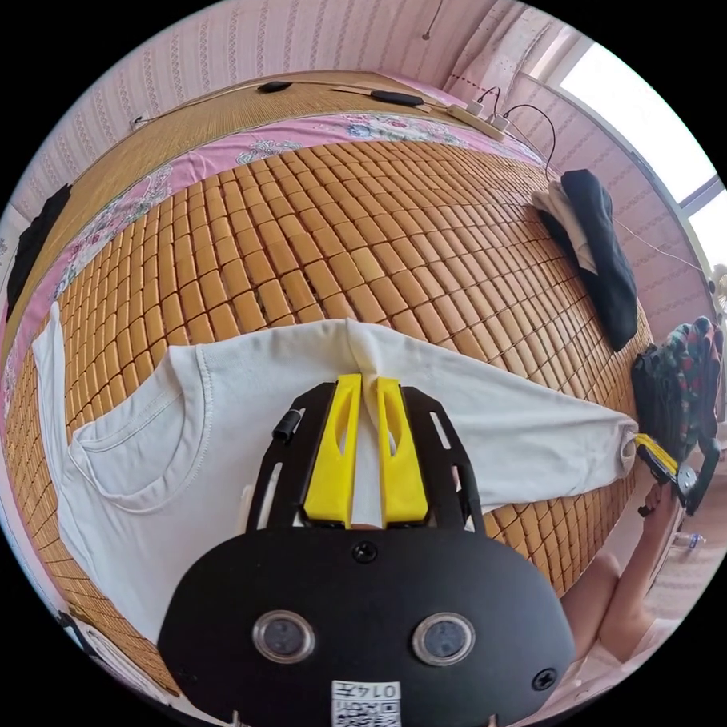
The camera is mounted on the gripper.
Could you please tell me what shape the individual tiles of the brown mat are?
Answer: Rounded rectangles
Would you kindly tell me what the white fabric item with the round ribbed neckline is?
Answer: It is a white long-sleeved shirt.
distance camera the tiled bamboo mat at (307, 239)
Answer: 212 millimetres
What is the distance between the camera and the surface at (496, 524)?
Answer: 170 millimetres
which of the surface at (431, 213) and the surface at (490, 387) does the camera see from farther away
Answer: the surface at (431, 213)
nearer the camera? the surface at (521, 331) or the surface at (550, 455)
Answer: the surface at (550, 455)
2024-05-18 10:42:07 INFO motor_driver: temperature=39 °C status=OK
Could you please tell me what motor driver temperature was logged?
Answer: 39 °C
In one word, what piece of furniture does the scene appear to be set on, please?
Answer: Bed
